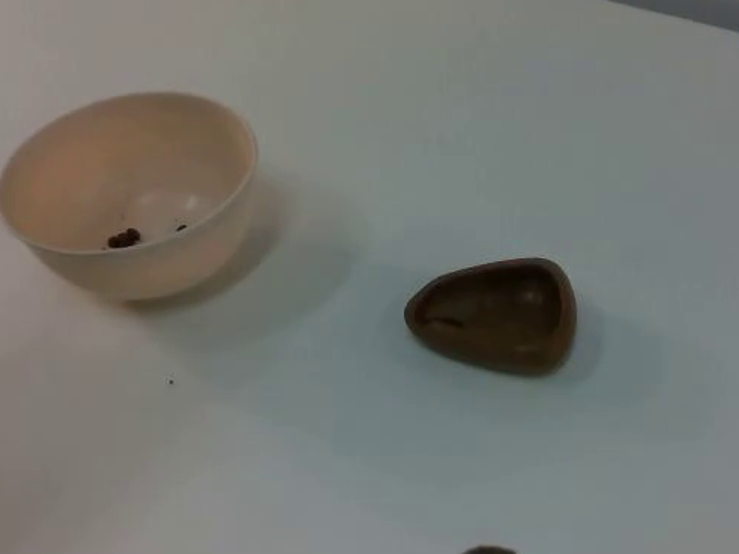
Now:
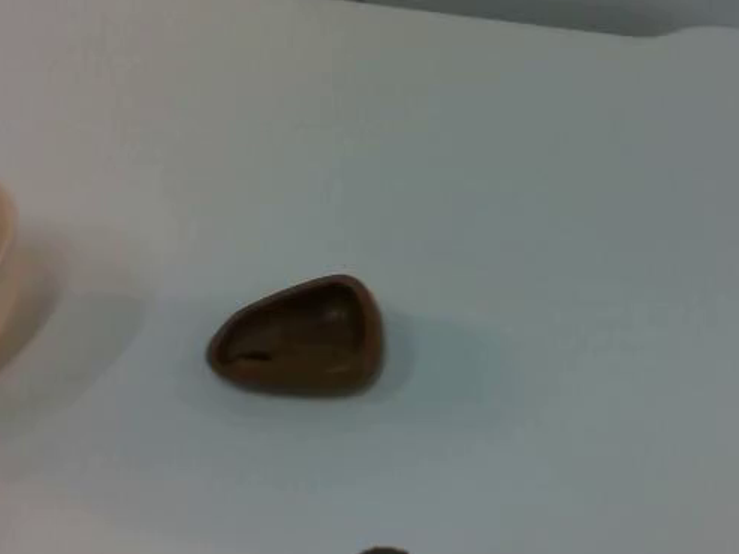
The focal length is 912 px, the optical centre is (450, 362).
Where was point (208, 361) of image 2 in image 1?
[406, 318]
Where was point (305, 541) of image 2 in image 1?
[468, 506]
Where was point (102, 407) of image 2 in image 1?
[303, 345]
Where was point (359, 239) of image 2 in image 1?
[567, 227]
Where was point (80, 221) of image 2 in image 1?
[310, 171]
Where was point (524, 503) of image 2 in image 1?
[692, 517]
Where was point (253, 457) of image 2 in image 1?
[431, 417]
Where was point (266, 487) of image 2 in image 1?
[440, 448]
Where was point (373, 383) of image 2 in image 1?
[558, 369]
